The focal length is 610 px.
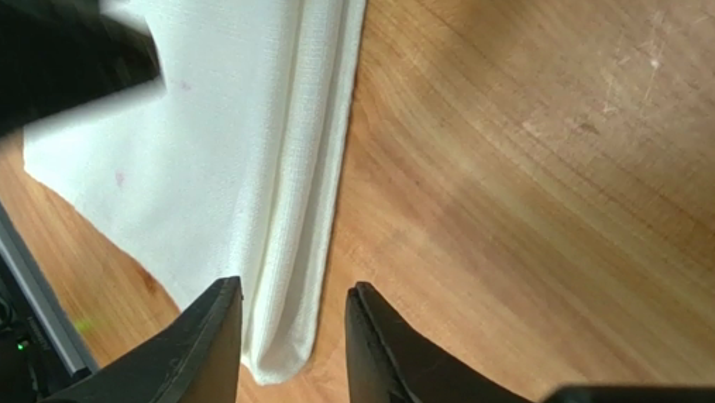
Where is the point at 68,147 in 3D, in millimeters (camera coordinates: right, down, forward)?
(-164, -31, 330)

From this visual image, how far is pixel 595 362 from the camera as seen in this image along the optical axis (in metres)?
0.153

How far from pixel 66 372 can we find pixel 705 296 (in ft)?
1.327

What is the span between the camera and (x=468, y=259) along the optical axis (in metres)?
0.171

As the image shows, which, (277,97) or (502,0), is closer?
(502,0)

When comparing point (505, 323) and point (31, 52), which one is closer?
point (31, 52)

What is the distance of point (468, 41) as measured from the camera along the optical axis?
0.157 metres

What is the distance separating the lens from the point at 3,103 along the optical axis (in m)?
0.105

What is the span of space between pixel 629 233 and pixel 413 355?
0.071m

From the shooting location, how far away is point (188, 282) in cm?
27.4

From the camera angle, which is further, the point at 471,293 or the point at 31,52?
the point at 471,293

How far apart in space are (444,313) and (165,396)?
0.117 meters

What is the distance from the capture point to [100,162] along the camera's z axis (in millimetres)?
307

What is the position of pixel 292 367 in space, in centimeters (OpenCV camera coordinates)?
(-2.5, 6.2, 22.6)

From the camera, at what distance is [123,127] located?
0.283 meters

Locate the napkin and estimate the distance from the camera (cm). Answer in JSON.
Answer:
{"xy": [237, 55], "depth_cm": 21.7}

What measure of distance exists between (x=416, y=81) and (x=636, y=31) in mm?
56

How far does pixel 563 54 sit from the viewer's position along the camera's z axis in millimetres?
142
